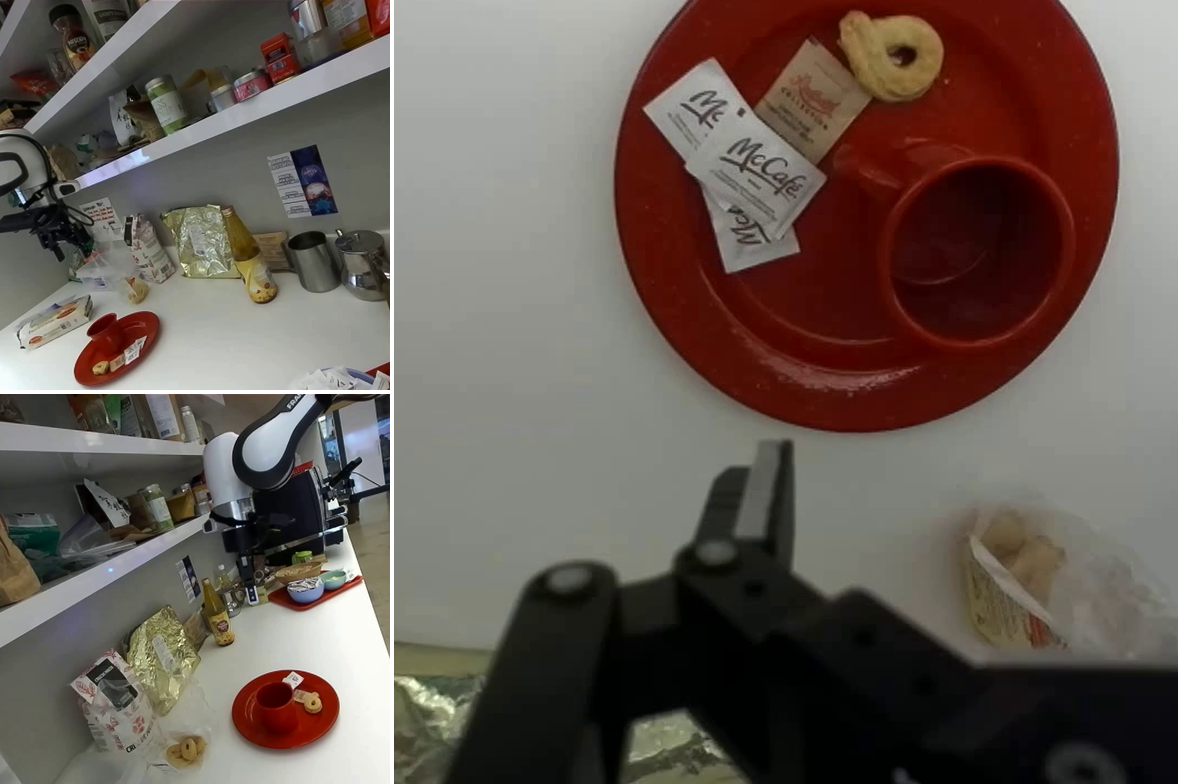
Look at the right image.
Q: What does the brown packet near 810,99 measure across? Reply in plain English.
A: About 4.2 cm across.
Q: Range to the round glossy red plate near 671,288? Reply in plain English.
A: The round glossy red plate near 671,288 sits about 42.4 cm away.
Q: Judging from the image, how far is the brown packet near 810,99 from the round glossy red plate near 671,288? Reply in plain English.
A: Estimated: 11.9 cm.
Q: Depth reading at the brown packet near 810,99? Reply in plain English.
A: Maybe 40.6 cm.
